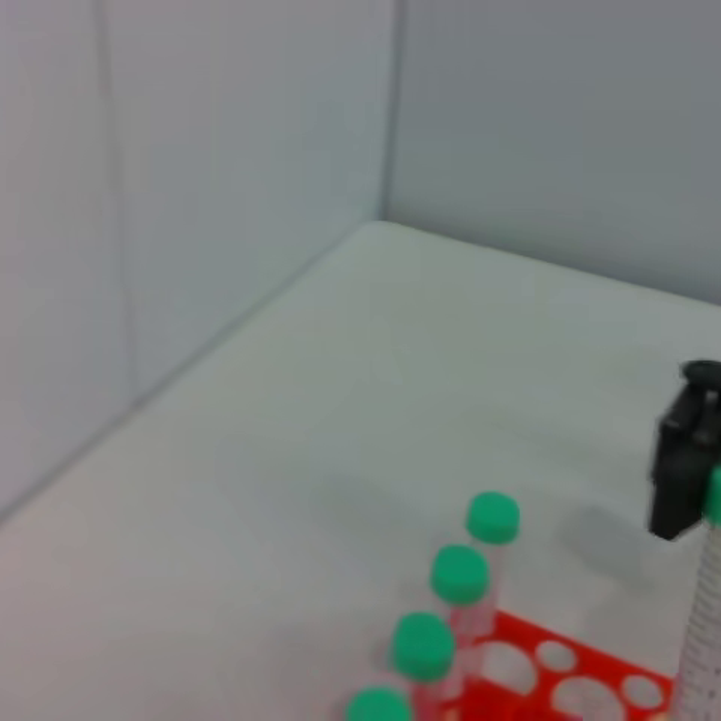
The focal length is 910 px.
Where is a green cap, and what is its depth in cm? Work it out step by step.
Position in the image: (491, 514)
Opposite edges: (492, 491), (492, 544)
Span in pixels = 544 − 491 = 53 px
True span ≈ 2.2 cm
Distance = focal length × true span ÷ span in pixels = 910 × 2.2 ÷ 53 = 37.8 cm
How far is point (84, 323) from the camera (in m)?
0.50
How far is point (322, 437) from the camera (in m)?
0.58
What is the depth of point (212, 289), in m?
0.62
